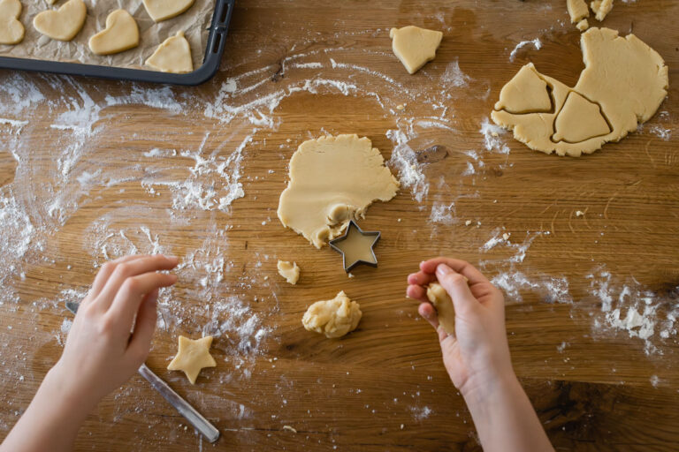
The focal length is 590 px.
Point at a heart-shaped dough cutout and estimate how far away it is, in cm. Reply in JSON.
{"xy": [116, 34], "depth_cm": 69.6}
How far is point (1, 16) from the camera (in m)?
0.71
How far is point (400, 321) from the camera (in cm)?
61.8
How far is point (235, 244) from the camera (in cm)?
64.8
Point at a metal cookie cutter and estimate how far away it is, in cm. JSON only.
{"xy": [342, 247], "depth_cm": 64.2}
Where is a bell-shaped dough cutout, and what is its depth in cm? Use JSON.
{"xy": [525, 94], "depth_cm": 67.1}
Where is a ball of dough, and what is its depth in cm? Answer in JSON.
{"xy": [332, 316], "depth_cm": 59.8}
